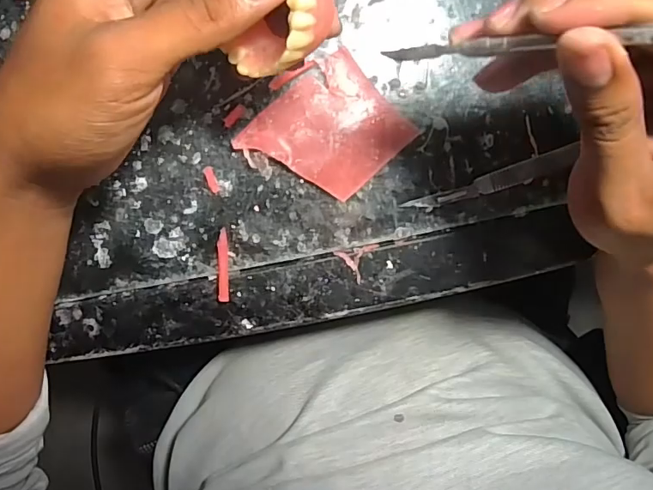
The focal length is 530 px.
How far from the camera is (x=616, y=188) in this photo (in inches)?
5.83

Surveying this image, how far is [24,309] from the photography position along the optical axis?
0.21 metres

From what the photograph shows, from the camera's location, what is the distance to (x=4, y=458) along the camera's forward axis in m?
0.23

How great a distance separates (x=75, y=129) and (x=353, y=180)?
14.5 cm

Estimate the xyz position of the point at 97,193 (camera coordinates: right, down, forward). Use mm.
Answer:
(-119, -27, 256)

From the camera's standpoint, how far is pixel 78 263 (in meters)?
0.26

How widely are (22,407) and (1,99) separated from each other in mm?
169

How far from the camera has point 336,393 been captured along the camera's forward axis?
0.31 metres

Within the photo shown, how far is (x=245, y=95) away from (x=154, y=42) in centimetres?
10.7

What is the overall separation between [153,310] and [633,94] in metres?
0.24

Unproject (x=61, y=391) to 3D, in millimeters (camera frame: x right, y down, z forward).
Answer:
(-566, 324, 1011)

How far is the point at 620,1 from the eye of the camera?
0.12 meters

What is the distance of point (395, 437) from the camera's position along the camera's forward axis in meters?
0.29

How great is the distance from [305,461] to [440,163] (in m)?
0.19

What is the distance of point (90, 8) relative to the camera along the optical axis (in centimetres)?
14.5

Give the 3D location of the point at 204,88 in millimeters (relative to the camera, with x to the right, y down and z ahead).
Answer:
(-60, -78, 249)

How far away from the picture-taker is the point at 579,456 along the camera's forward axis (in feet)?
0.84
